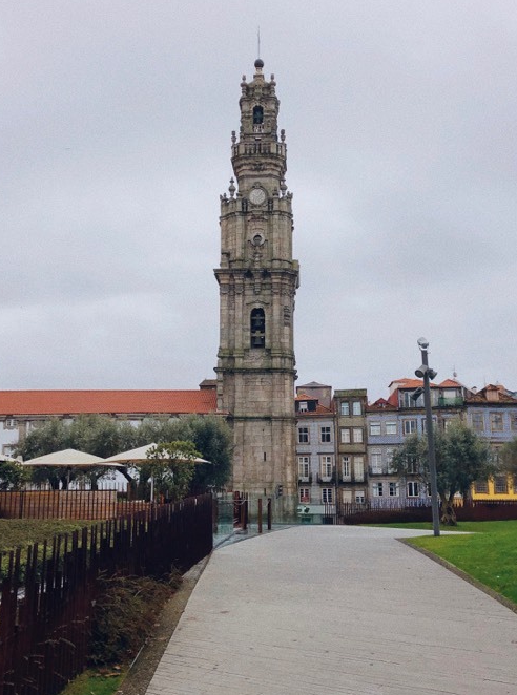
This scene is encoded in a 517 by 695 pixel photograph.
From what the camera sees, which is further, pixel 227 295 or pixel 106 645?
pixel 227 295

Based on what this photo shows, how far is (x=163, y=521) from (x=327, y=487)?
55.8m

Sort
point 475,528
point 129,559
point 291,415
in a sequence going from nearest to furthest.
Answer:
1. point 129,559
2. point 475,528
3. point 291,415

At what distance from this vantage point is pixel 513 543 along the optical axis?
18583 millimetres

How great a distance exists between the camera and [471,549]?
18755 mm

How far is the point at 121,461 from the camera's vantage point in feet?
105

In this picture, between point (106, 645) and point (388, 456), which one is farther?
point (388, 456)

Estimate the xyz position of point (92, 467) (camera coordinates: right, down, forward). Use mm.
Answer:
(-9569, 6941, 44923)

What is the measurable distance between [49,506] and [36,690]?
2036cm

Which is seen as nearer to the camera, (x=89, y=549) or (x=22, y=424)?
(x=89, y=549)

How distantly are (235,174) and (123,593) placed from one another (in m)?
60.2

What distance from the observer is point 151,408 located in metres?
66.3

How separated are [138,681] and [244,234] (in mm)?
57797

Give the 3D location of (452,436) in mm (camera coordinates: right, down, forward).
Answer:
(13006, 5942, 51368)

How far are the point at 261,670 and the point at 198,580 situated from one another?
6824 millimetres

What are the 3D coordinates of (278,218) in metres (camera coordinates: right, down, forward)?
(1.74, -10.92, 64.38)

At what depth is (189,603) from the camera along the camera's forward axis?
511 inches

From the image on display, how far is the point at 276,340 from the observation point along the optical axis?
62.3 metres

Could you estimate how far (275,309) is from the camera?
206 feet

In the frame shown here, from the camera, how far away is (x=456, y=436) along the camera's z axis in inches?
2016

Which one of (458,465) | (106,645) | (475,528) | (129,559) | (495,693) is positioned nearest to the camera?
(495,693)

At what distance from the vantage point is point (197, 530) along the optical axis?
740 inches

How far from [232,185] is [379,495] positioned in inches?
1187
